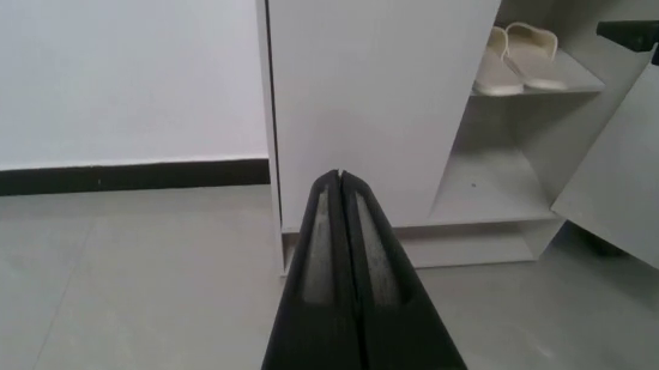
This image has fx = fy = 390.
Taking pixel <280, 12> as the reference, pixel <37, 43> is farther away by 8.2 inches.
distance from pixel <207, 230> to pixel <211, 155> is roughly 5.7 inches
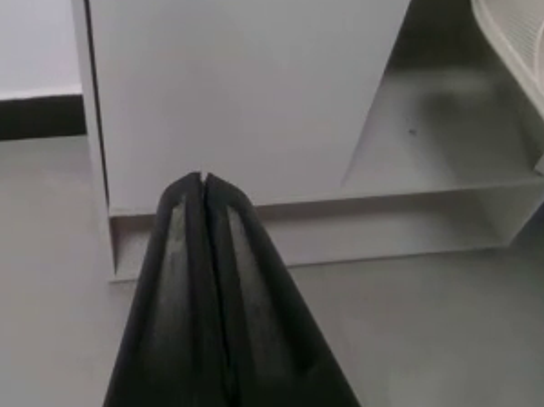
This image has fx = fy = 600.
Taking pixel <524, 37> as the reference, pixel <317, 295> is farther away by 10.1 inches.
distance from pixel <524, 37> to pixel <392, 217> is roughly 13.5 inches
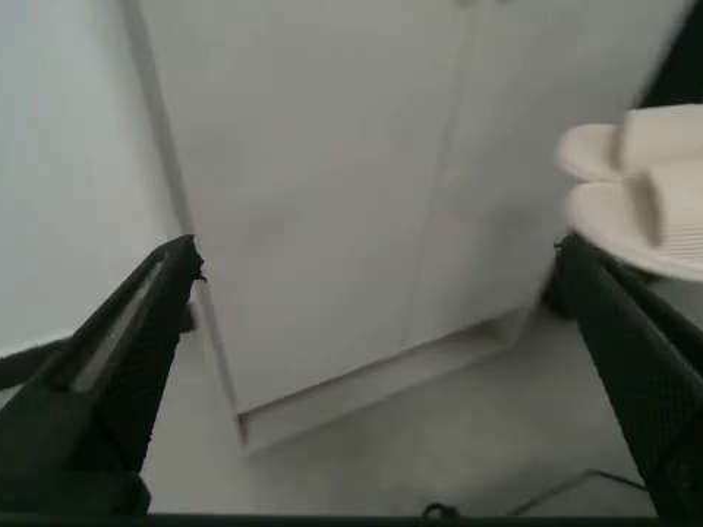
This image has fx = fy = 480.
Taking pixel <142, 24> as the reference, pixel <47, 57> is farther away by 7.6 inches.
distance from pixel <627, 306> to pixel <183, 394> is roughly 27.9 inches
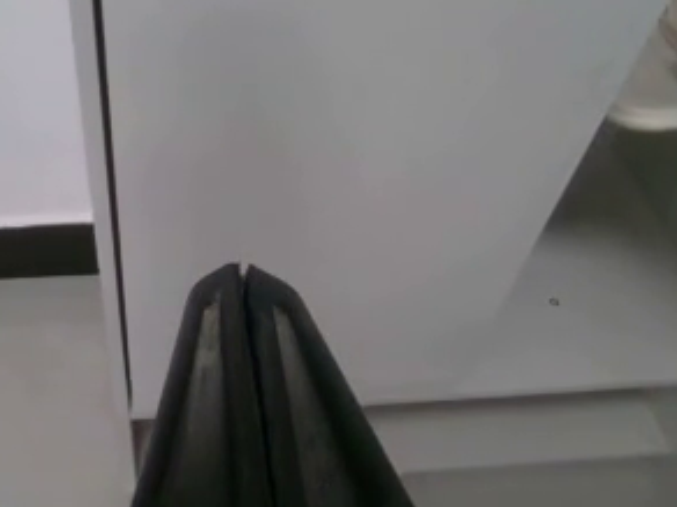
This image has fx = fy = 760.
distance from pixel <202, 202> to pixel <411, 288> is roughly 5.4 inches
